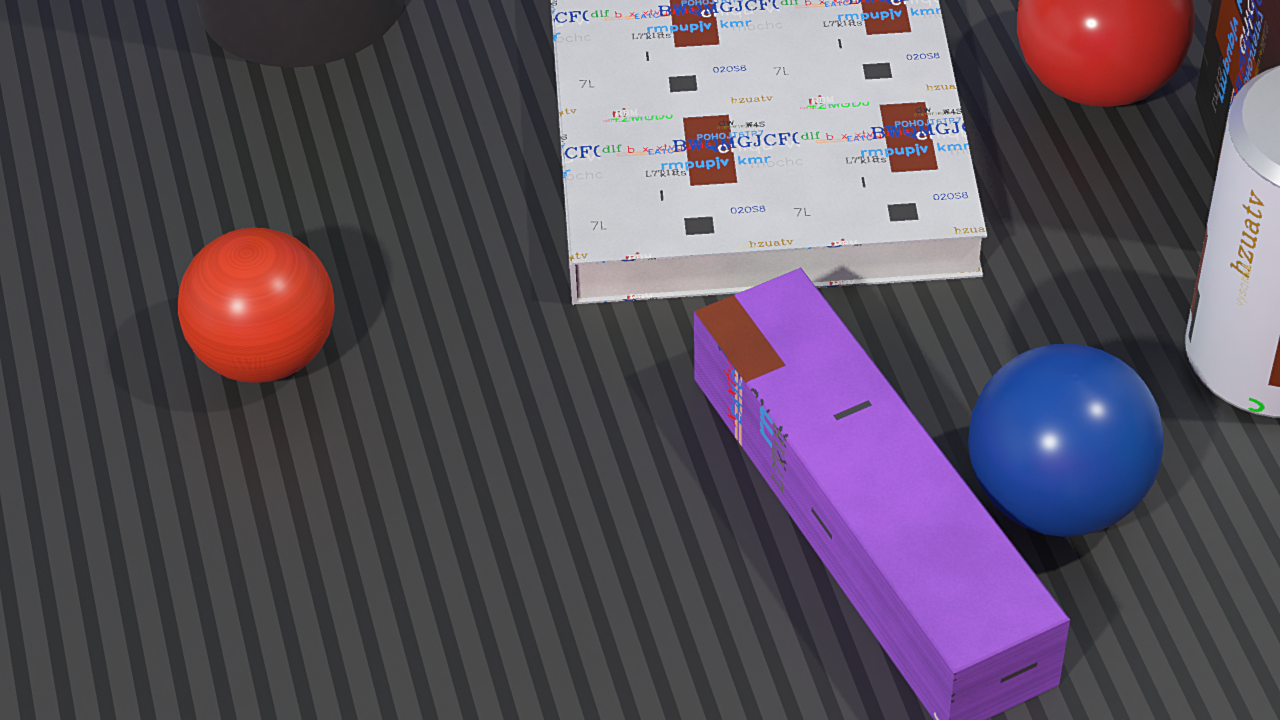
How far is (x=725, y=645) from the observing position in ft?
3.076

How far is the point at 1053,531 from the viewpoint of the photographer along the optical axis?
939 millimetres

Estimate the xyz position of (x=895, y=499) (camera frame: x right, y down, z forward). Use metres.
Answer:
(0.086, 0.047, 0.926)

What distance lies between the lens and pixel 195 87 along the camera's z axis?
1121 mm

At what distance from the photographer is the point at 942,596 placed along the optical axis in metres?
0.900

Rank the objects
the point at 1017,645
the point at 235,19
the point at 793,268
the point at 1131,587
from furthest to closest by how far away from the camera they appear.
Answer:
the point at 235,19
the point at 793,268
the point at 1131,587
the point at 1017,645

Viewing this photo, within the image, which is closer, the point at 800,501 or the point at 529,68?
the point at 800,501

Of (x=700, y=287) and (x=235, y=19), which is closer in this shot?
(x=700, y=287)

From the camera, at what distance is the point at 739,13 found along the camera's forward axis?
1109 millimetres

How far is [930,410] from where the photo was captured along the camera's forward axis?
1.002 meters

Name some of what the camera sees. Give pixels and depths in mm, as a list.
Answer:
- ball [1066,439]: 916 mm

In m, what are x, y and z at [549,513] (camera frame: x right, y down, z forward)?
(-0.032, 0.055, 0.976)

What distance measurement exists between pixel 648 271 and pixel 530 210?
0.217 ft

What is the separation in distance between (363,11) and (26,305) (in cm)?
18.7

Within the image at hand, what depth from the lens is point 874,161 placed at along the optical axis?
1.053m

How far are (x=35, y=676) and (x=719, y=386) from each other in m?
0.260

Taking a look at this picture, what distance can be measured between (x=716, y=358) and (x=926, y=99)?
0.530ft

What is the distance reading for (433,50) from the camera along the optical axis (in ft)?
3.715
